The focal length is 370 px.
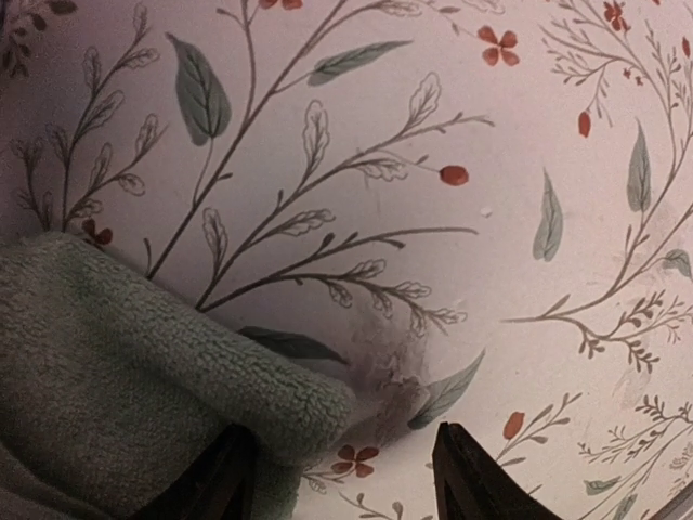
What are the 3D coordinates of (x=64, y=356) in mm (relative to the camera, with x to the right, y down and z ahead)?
(-86, 32, 89)

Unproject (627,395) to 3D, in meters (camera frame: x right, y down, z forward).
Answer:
(0.114, 0.056, 0.110)

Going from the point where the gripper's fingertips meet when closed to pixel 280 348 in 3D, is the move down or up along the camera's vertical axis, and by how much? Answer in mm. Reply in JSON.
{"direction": "up", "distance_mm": 26}

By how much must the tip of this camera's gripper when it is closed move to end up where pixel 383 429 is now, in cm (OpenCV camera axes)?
(1.2, 0.1, 0.9)

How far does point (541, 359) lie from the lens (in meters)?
0.10

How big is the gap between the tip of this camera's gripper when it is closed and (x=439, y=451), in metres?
0.03

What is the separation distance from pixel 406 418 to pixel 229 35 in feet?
0.40

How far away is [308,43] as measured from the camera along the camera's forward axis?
8.5cm

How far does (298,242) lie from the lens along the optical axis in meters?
0.09

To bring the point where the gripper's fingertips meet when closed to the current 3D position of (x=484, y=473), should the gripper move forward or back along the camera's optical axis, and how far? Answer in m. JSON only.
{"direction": "back", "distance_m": 0.028}

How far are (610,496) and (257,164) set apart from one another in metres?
0.21

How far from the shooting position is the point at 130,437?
0.09 metres

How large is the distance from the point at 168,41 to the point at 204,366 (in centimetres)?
8.8

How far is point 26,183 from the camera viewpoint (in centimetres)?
8.5

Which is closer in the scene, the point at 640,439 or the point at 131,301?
the point at 131,301

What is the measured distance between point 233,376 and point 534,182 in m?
0.10

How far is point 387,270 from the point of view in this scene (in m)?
0.10

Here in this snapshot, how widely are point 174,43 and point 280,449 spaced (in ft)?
0.38

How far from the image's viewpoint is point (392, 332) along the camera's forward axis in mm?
98

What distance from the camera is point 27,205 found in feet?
0.28

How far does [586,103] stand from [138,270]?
0.14 meters

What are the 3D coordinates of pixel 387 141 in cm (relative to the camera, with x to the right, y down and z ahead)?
(1.1, -2.9, 9.1)

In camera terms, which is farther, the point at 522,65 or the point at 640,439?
the point at 640,439

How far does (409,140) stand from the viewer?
91 millimetres
